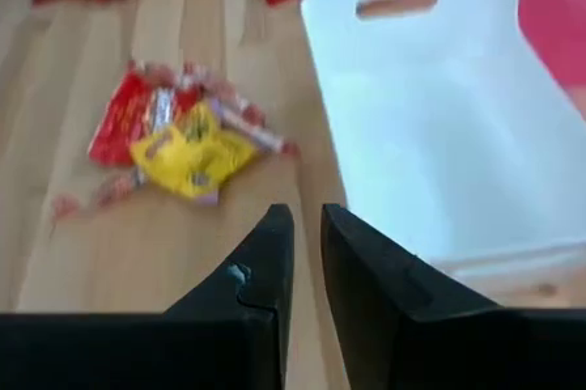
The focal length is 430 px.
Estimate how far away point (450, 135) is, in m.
0.291
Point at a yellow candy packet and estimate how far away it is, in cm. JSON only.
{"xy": [189, 157], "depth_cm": 27.5}
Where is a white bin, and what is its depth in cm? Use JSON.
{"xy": [482, 177], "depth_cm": 26.8}
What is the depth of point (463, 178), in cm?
26.9
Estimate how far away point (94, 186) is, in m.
0.299
